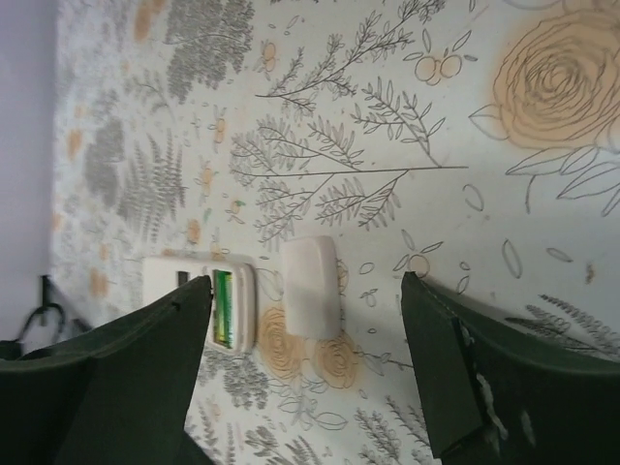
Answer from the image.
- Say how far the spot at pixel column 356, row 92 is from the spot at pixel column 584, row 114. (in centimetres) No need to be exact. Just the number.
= 9
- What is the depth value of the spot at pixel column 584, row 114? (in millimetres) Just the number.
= 110
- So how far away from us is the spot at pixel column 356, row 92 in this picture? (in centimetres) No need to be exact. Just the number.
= 17
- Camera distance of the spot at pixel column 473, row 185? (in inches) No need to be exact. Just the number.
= 5
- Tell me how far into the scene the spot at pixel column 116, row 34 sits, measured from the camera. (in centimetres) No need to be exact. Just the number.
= 40
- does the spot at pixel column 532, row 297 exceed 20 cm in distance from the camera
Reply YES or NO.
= NO.
